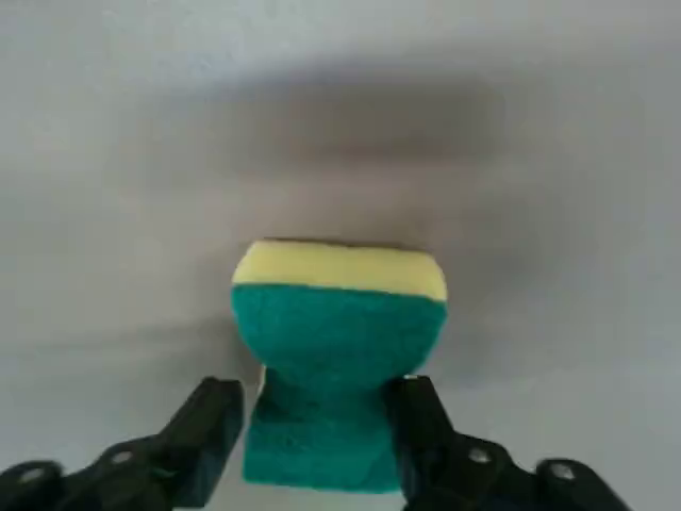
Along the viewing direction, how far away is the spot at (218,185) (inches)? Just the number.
5.5
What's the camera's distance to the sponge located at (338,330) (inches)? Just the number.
5.1
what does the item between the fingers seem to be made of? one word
Foam
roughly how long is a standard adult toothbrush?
A standard adult toothbrush is about 19 cm long.
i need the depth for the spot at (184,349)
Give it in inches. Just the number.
6.8
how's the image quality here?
Soft and a bit blurry
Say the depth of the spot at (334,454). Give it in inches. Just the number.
6.2
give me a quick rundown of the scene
Two black gripper fingers are pinching a green and yellow sponge near the bottom of the frame. The sponge is squeezed in at the middle where the fingers press on it. Behind it is a plain greyish surface with blurry shadows or reflections.
